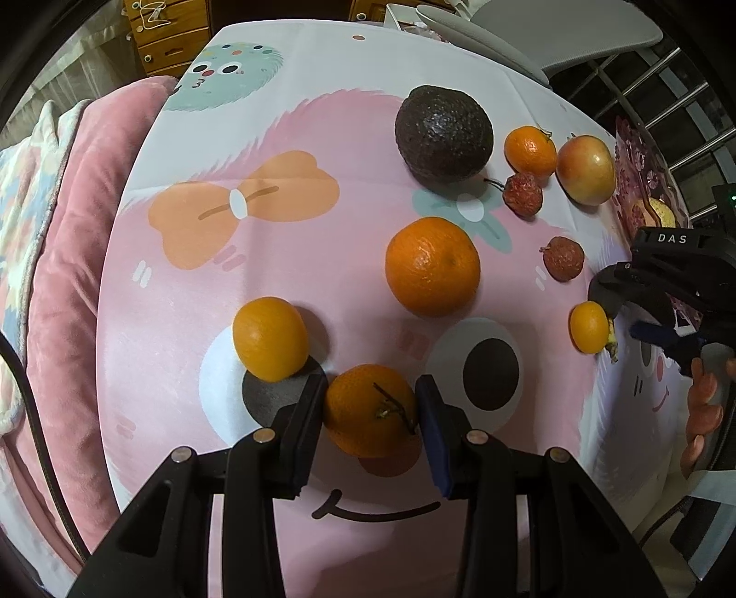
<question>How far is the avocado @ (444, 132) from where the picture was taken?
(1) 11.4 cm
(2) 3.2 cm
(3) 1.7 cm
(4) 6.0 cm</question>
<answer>(1)</answer>
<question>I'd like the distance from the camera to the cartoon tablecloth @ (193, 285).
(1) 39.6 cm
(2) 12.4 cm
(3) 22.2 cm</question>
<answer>(2)</answer>
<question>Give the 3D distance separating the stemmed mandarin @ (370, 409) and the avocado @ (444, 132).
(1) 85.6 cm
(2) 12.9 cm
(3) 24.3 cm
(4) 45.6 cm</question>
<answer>(2)</answer>
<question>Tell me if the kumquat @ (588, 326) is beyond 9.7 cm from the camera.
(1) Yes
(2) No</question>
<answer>(1)</answer>
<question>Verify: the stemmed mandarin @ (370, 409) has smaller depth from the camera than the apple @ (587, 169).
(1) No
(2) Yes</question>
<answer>(2)</answer>
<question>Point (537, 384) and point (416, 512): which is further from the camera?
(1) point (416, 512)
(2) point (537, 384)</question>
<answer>(2)</answer>
